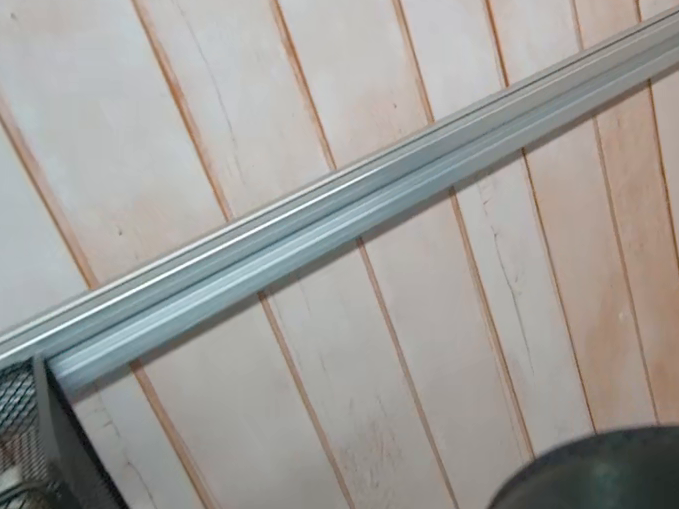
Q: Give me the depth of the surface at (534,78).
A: 42.4 cm
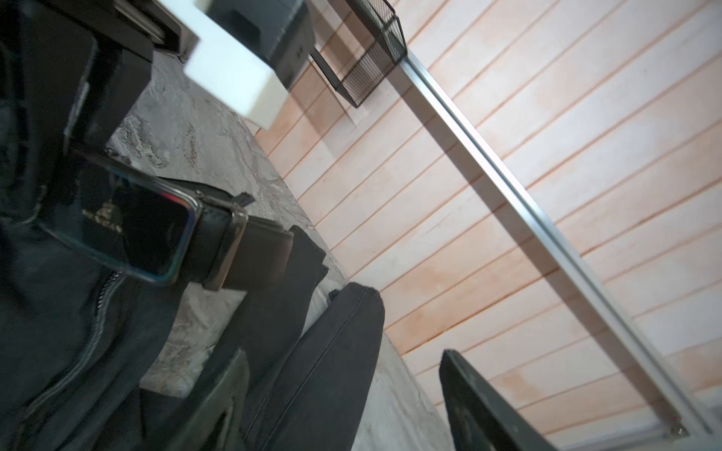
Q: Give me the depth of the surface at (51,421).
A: 15.5 cm
